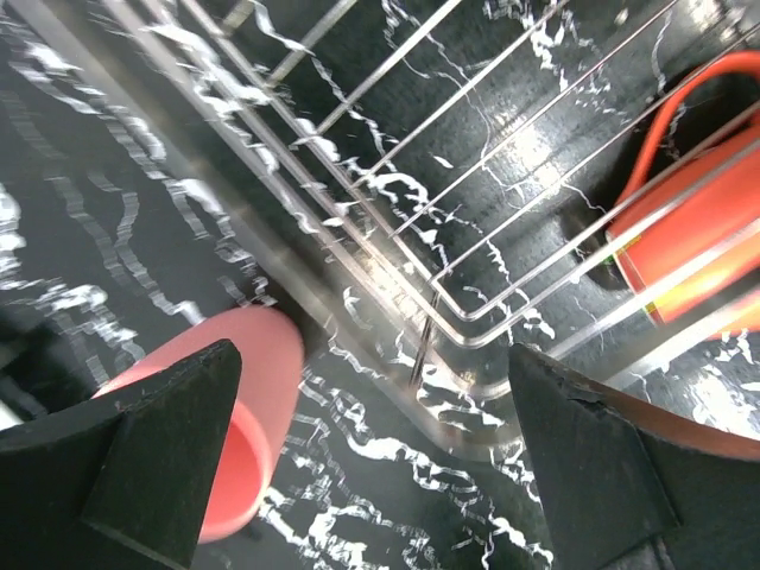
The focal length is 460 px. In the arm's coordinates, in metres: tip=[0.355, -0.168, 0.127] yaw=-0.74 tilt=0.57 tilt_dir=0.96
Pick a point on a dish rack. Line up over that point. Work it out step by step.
Dish rack: at (381, 246)
Where the gripper would land: (395, 264)
Error right in the image ≈ -0.007 m
Error up in the image ≈ 0.010 m
Image right, in the arm's axes = (cos(yaw), sin(yaw)) = (cos(-0.74), sin(-0.74)) = (0.738, -0.674)
Image up, in the arm's axes = (-sin(yaw), cos(yaw)) = (0.674, 0.738)
Move = error right × image right + error up × image up = -0.007 × (0.738, -0.674) + 0.010 × (0.674, 0.738) = (0.002, 0.012) m
New position = tip + move = (0.355, -0.168) + (0.002, 0.012) = (0.357, -0.156) m
Length of the move = √(0.002² + 0.012²) = 0.012 m
Lined up already (within 0.02 m)? 0.012 < 0.02, so yes
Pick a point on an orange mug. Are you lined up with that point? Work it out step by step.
Orange mug: at (724, 207)
Where the gripper would land: (395, 264)
Error right in the image ≈ 0.123 m
Error up in the image ≈ 0.043 m
Image right, in the arm's axes = (cos(yaw), sin(yaw)) = (cos(-0.74), sin(-0.74)) = (0.738, -0.674)
Image up, in the arm's axes = (-sin(yaw), cos(yaw)) = (0.674, 0.738)
Move = error right × image right + error up × image up = 0.123 × (0.738, -0.674) + 0.043 × (0.674, 0.738) = (0.120, -0.051) m
New position = tip + move = (0.355, -0.168) + (0.120, -0.051) = (0.475, -0.219) m
Length of the move = √(0.120² + (-0.051)²) = 0.130 m
Lined up (within 0.02 m)? 0.130 ≥ 0.02, so no
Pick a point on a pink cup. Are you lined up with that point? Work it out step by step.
Pink cup: at (265, 337)
Where the gripper would land: (395, 264)
Error right in the image ≈ -0.060 m
Error up in the image ≈ -0.028 m
Image right, in the arm's axes = (cos(yaw), sin(yaw)) = (cos(-0.74), sin(-0.74)) = (0.738, -0.674)
Image up, in the arm's axes = (-sin(yaw), cos(yaw)) = (0.674, 0.738)
Move = error right × image right + error up × image up = -0.060 × (0.738, -0.674) + (-0.028) × (0.674, 0.738) = (-0.063, 0.020) m
New position = tip + move = (0.355, -0.168) + (-0.063, 0.020) = (0.292, -0.148) m
Length of the move = √((-0.063)² + 0.020²) = 0.066 m
Lined up (within 0.02 m)? 0.066 ≥ 0.02, so no
